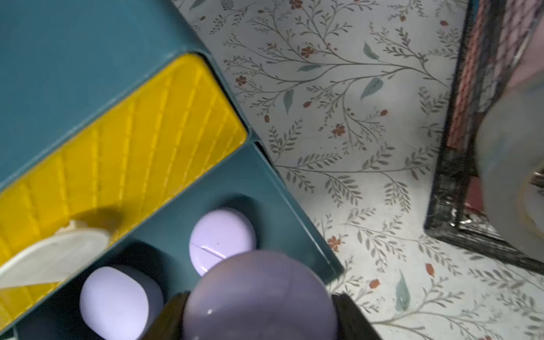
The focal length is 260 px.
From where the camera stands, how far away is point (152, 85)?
0.080 meters

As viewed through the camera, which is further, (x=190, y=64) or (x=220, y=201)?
(x=220, y=201)

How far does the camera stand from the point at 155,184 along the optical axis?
12.3 centimetres

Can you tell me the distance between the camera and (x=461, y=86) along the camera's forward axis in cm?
27.6

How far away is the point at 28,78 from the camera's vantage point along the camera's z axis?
0.091 meters

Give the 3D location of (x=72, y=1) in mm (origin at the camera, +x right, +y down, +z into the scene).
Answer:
(-76, -60, 95)

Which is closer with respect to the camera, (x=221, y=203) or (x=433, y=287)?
(x=221, y=203)

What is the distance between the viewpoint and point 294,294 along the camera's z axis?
0.082 meters

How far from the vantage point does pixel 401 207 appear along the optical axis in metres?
0.263

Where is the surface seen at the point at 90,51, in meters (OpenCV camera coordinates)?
(-0.062, -0.038, 0.086)

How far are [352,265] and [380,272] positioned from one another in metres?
0.025

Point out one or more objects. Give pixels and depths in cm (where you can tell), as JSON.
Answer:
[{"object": "open teal drawer", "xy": [286, 204]}, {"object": "shut yellow drawer", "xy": [83, 172], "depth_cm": 9.1}]

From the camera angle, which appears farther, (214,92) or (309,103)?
(309,103)

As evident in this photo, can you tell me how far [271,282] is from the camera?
81 millimetres

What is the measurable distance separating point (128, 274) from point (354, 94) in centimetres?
27.3

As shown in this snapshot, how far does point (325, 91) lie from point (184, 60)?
253mm

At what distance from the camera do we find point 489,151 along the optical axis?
6.24 inches

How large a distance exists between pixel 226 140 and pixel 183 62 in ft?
0.175
